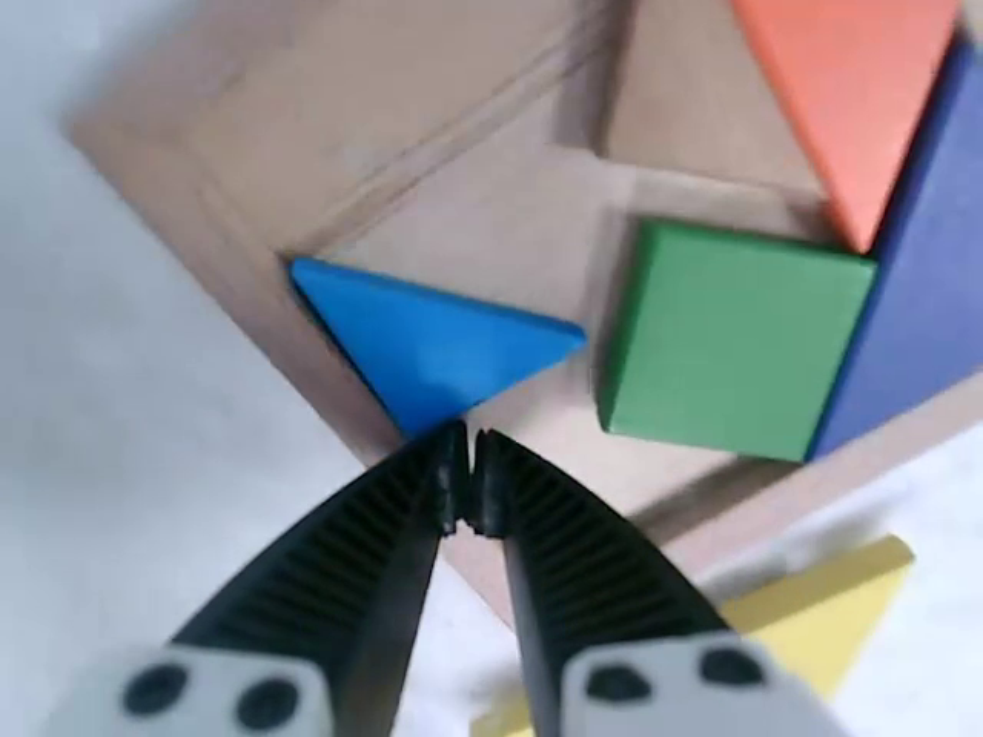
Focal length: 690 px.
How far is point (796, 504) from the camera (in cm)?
13.4
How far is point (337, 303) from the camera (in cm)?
12.0
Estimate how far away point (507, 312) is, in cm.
12.3
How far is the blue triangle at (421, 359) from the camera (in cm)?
13.1
